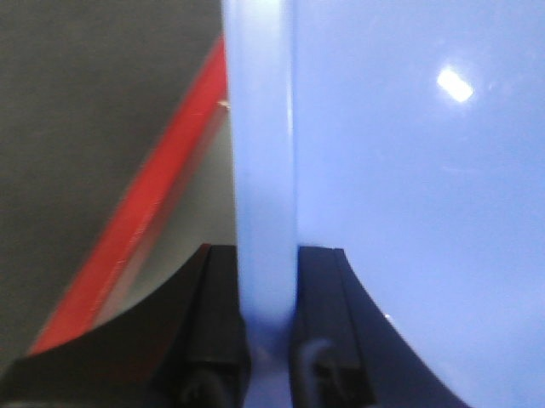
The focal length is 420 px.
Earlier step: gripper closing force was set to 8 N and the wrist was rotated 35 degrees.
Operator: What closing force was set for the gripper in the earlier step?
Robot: 8 N
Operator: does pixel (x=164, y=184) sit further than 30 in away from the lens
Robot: no
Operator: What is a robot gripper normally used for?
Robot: Grasping and holding objects
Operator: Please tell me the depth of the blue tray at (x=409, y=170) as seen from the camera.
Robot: about 6.7 in
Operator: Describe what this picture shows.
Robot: A close-up of a smooth light blue object in front of a black gripper, with a red edge and a dark grey surface behind it.
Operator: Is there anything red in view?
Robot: Yes, there is a red strip or edge in view.
